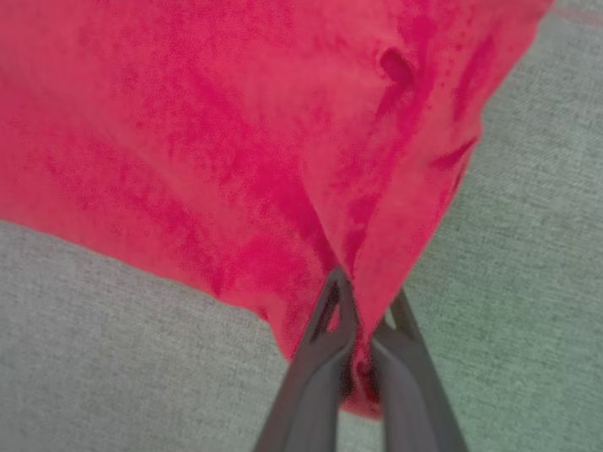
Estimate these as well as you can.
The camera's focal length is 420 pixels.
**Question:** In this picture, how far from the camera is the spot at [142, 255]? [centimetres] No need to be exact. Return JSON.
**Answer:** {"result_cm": 13}

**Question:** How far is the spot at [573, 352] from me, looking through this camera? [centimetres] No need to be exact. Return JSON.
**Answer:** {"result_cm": 11}

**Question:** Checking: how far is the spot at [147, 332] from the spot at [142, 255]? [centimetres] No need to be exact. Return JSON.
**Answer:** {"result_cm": 3}

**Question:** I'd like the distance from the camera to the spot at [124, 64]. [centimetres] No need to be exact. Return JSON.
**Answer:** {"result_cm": 12}

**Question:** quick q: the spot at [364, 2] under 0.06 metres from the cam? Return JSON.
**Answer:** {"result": false}

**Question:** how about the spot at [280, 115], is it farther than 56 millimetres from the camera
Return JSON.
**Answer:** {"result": true}

